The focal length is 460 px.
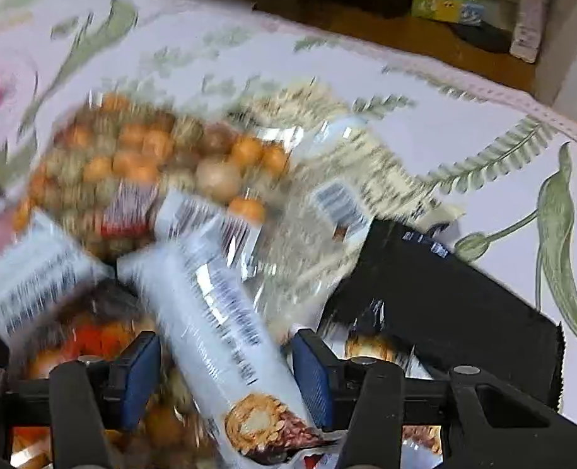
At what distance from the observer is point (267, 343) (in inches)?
6.06

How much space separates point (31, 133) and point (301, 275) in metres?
0.23

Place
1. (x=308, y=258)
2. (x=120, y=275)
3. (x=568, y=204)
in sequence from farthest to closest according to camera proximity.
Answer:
(x=568, y=204)
(x=308, y=258)
(x=120, y=275)

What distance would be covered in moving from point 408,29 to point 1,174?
1.43 metres

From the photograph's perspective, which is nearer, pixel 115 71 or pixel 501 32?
pixel 115 71

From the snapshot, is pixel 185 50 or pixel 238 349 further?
pixel 185 50

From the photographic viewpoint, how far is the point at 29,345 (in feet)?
0.50

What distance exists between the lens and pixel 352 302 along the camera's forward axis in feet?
0.62

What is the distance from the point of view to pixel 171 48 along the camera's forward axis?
1.249 feet

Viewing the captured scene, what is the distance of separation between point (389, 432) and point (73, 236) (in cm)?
17.2

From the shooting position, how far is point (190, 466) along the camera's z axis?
0.488 feet

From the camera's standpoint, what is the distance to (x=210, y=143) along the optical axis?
21.1cm

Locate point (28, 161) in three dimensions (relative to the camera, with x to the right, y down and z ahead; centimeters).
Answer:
(-17.1, -5.0, 27.5)

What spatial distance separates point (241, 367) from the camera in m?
0.15

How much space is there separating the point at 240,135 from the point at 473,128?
0.21 metres

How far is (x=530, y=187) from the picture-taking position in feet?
0.98

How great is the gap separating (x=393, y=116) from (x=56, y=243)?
256 mm

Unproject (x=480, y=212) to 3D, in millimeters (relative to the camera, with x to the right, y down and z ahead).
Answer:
(122, -14, 280)

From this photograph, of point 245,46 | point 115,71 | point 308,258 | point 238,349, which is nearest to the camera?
point 238,349

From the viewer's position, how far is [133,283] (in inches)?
6.81

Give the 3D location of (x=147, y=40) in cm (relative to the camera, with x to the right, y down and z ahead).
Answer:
(-12.4, -17.8, 38.8)

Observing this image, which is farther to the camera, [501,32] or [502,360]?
[501,32]

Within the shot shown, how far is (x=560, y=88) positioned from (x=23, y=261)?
1.22 m
